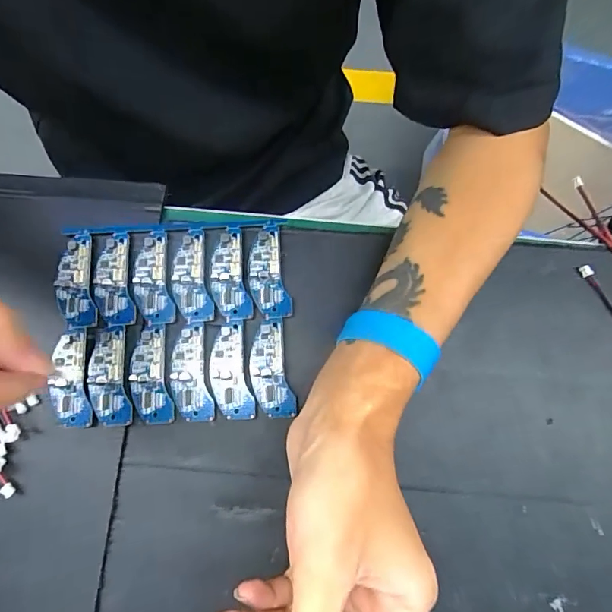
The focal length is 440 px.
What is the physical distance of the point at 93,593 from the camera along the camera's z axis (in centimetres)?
26.3

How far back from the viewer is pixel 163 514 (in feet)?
0.895

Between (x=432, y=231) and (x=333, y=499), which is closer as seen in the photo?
(x=333, y=499)

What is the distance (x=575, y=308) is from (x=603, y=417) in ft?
0.236

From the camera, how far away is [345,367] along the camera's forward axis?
8.65 inches

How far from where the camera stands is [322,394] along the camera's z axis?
218 mm

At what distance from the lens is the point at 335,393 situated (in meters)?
0.210

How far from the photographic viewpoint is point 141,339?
290mm

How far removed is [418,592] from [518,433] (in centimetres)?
14.0

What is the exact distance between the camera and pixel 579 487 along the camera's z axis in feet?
0.891

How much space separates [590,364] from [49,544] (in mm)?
366

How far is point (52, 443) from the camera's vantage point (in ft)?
0.922

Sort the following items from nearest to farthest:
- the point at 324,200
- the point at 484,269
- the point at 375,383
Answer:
the point at 375,383
the point at 484,269
the point at 324,200

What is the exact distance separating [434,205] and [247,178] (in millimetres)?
243

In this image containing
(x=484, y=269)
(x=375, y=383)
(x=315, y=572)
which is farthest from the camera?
(x=484, y=269)

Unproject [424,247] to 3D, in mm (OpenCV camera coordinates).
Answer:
(67, -33, 246)

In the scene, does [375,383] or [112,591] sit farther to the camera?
[112,591]

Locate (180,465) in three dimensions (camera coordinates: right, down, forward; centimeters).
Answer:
(-8.0, 10.2, 27.9)

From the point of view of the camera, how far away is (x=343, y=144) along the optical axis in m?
0.519

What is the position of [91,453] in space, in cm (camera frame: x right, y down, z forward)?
(-13.7, 9.4, 27.9)

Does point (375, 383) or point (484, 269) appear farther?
point (484, 269)

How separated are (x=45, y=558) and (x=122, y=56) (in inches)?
13.27

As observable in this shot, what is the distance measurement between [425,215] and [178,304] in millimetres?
170
